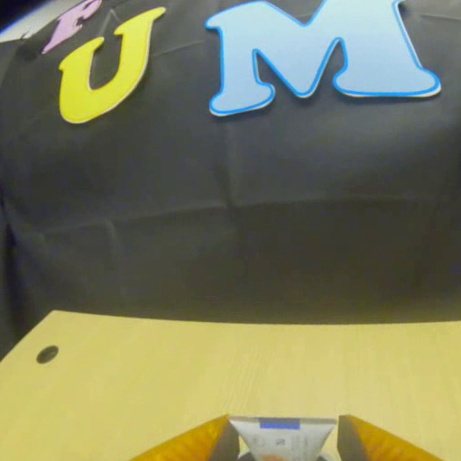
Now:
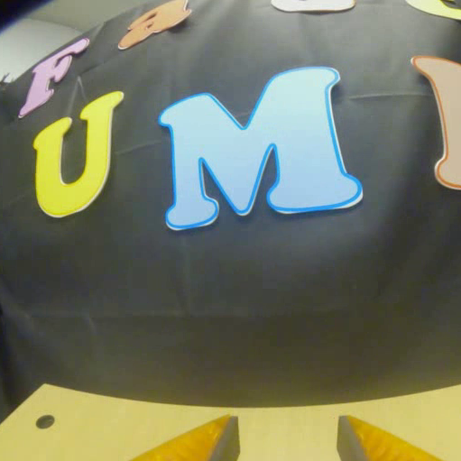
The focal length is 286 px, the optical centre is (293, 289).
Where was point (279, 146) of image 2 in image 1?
[345, 39]
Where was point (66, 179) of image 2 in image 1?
[94, 85]
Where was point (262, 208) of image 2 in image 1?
[327, 91]
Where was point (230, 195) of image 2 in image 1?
[289, 79]
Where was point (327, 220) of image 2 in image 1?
[402, 108]
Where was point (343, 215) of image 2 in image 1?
[419, 104]
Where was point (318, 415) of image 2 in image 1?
[378, 336]
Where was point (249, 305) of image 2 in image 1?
[306, 198]
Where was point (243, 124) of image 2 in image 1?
[303, 22]
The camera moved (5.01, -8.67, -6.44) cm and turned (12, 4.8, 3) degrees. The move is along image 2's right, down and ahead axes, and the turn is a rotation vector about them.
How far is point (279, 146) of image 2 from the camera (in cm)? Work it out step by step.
Same point in image 1: (345, 39)
Lens distortion: too large to triangulate
Estimated depth ~ 37.9 cm
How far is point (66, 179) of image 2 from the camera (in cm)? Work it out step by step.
Same point in image 1: (94, 85)
Lens distortion: too large to triangulate
Estimated depth ~ 38.5 cm
